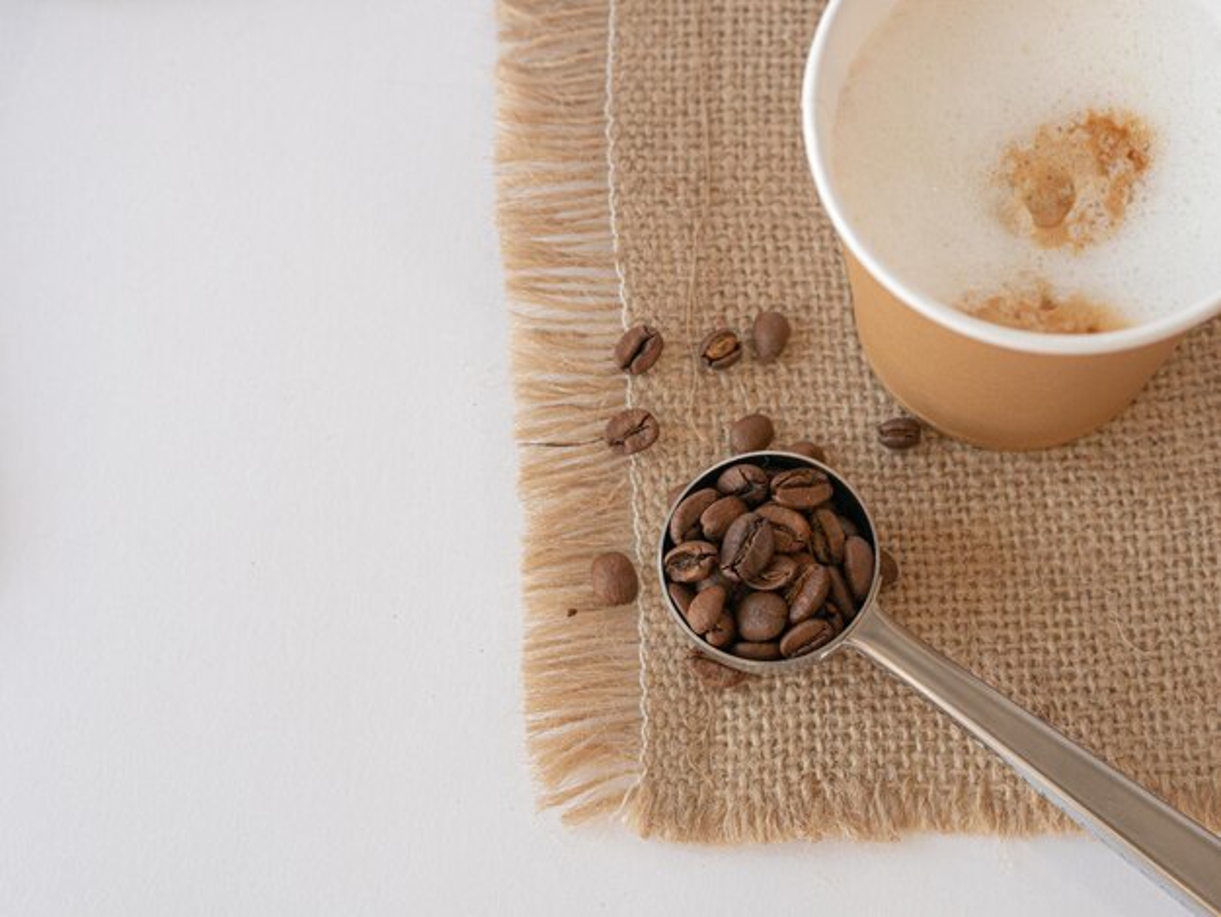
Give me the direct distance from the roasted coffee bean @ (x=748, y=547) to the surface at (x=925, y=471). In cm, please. 4.4
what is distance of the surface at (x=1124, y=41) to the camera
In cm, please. 35.6
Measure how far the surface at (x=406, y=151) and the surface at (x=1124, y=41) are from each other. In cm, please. 14.1
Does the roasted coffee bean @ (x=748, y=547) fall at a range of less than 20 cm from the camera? No.
